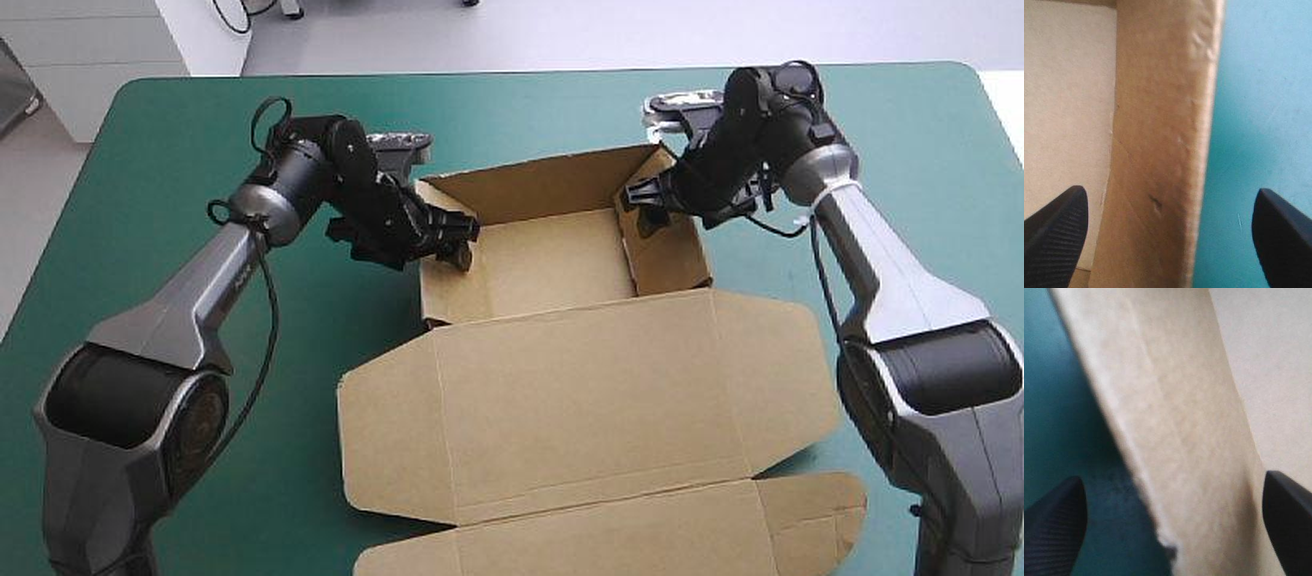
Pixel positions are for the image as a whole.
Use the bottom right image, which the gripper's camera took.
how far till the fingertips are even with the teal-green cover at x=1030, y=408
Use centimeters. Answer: The teal-green cover at x=1030, y=408: 4.6cm.
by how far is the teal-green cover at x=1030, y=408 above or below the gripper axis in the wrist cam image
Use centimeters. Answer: Offset is 2.1cm up.
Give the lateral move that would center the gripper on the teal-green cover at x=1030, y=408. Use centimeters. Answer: That's 7.4cm to the left.
